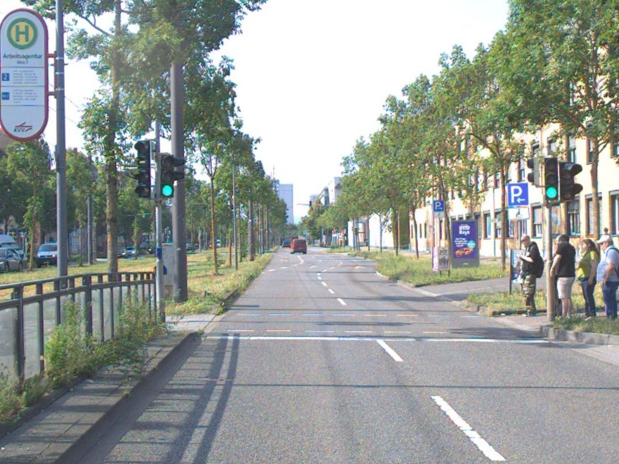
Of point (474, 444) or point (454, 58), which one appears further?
point (454, 58)

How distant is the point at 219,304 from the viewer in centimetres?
2317

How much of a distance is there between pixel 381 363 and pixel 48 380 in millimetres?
5384

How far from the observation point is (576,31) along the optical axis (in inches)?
1069

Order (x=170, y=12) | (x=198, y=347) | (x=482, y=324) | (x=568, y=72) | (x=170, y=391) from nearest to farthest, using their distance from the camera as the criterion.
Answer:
(x=170, y=391) → (x=198, y=347) → (x=170, y=12) → (x=482, y=324) → (x=568, y=72)

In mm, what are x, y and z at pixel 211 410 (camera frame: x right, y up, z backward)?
(-923, -1606, -9316)

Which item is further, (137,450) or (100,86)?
(100,86)

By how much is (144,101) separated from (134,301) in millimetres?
14149

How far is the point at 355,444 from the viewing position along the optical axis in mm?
7686

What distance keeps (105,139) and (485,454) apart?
10674 millimetres

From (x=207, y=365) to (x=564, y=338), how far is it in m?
6.77

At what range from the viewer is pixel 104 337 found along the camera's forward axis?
10.6 metres

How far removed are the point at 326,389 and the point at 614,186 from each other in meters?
38.7

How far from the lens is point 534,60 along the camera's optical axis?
2825 cm

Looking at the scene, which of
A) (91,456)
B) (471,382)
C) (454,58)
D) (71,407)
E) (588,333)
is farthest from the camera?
(454,58)

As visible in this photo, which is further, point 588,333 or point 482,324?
point 482,324

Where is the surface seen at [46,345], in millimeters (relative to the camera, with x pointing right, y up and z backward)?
(-2439, -1006, -9142)

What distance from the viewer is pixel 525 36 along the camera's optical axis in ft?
97.4

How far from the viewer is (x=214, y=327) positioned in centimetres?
1849

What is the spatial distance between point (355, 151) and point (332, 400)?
7002cm

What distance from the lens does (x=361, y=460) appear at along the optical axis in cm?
719

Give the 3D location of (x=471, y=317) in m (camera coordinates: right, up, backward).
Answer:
(3.53, -1.78, -21.60)

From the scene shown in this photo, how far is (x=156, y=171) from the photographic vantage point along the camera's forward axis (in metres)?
19.6
